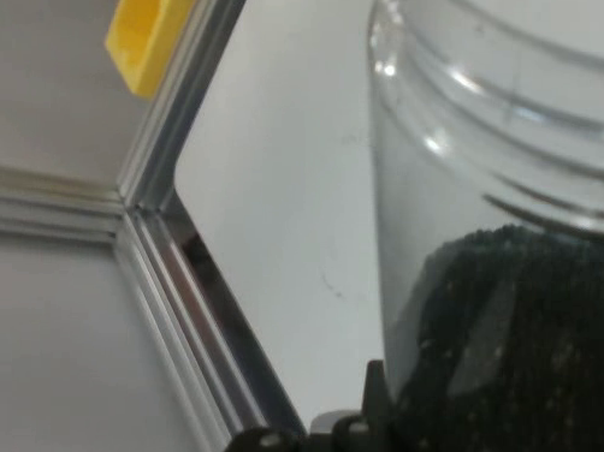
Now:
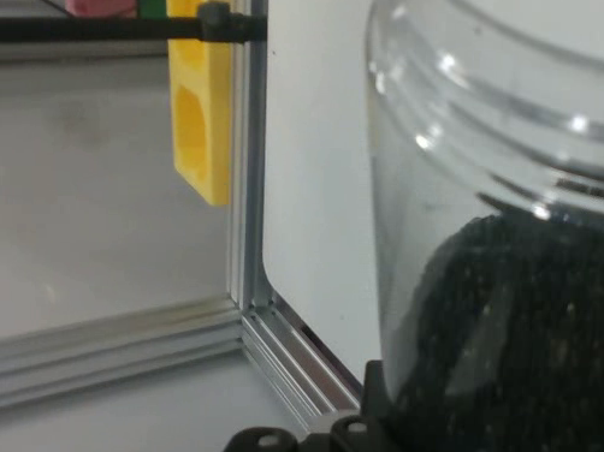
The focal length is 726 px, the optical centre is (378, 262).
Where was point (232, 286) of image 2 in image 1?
[125, 180]
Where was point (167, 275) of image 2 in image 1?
[54, 147]
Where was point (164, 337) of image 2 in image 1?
[38, 204]
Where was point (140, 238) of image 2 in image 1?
[34, 100]
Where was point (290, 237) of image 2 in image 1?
[215, 152]
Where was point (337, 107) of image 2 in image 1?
[314, 49]
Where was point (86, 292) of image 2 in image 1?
out of view
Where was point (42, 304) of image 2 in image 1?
out of view
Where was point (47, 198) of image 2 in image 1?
out of view
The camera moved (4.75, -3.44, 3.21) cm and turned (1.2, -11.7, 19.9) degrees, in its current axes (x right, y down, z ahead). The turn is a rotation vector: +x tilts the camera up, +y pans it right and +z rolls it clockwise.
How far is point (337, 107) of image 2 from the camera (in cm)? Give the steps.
Match in image 1: (314, 49)
Lens distortion: small
Without the rotation = (314, 49) rotated by (-1.2, 11.7, -19.9) degrees = (394, 75)
Shift in x = 394 - 337 = 57 px
Pixels from centre = 394 - 378 = 16 px
Depth = (focal length * move right - pixels from centre * move ahead) / shift = (726 * 4.75 - 16 * 3.21) / 57 = (3448.5 - 51.36) / 57 = 3397.14 / 57 = 59.6 cm
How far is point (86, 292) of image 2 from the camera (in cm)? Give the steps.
Match in image 1: out of view, so can't triangulate
Estimated depth: about 107.3 cm
